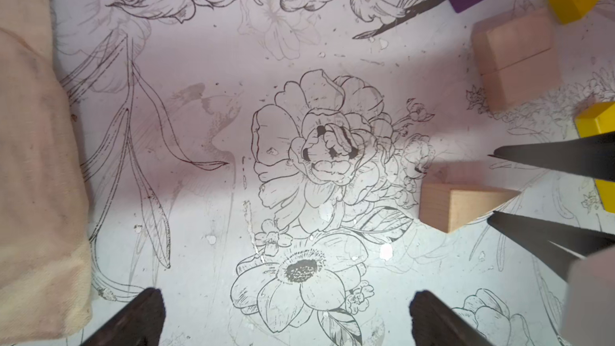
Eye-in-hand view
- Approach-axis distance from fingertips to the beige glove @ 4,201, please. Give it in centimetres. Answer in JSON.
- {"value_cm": 5.5}
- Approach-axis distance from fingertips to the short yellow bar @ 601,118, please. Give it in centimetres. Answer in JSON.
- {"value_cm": 14.7}
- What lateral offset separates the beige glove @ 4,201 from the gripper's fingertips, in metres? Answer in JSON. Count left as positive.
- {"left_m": 0.152}
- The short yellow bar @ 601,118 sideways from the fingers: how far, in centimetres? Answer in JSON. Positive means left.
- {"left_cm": -25.9}
